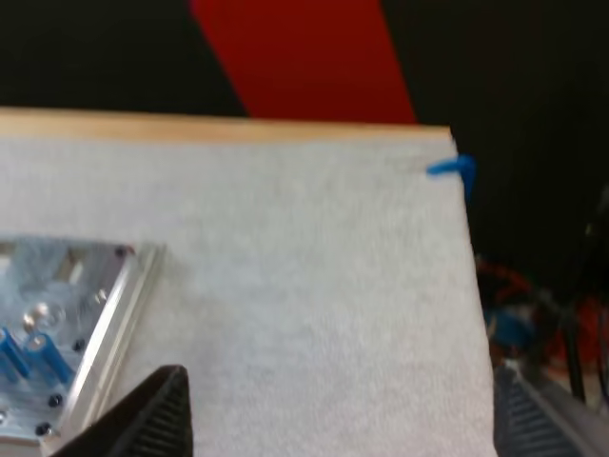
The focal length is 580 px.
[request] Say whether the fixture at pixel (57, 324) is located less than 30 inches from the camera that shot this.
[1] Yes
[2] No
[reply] 1
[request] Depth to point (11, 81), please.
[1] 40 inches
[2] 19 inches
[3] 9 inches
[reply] 1
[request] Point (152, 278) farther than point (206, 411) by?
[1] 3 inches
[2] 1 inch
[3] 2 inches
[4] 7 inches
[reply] 1
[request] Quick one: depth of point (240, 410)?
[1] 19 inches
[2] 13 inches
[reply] 1
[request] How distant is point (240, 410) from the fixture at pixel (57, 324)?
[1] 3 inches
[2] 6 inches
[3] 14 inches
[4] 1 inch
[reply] 2
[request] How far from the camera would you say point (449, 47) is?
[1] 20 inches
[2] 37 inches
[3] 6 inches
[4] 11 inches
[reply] 2
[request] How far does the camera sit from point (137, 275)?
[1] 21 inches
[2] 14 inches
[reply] 1
